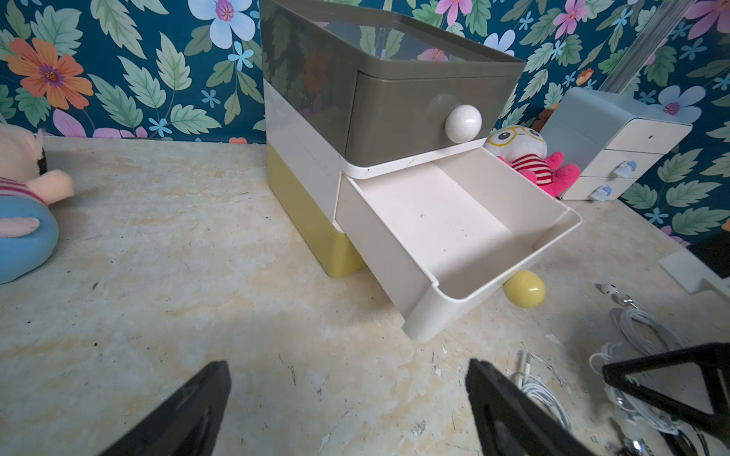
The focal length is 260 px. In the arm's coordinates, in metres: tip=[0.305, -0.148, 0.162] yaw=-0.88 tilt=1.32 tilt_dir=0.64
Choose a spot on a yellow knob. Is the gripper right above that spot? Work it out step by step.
Yellow knob: pixel (526, 285)
Going straight down, the gripper lands at: (317, 455)
Offset right in the image ≈ 0.139 m
Offset up in the image ≈ 0.079 m
Image right, in the arm's axes = (cos(yaw), sin(yaw)) = (cos(-0.88), sin(-0.88)) = (0.637, -0.771)
Image up, in the arm's axes = (-sin(yaw), cos(yaw)) = (0.771, 0.637)
Move = offset right × image right + offset up × image up = 0.139 × (0.637, -0.771) + 0.079 × (0.771, 0.637) = (0.149, -0.057) m
Target = tip + move = (0.305, -0.148) + (0.149, -0.057) = (0.454, -0.205) m
Length of the move = √(0.149² + (-0.057)²) = 0.160 m
Lined up (within 0.02 m)? 0.160 ≥ 0.02, so no
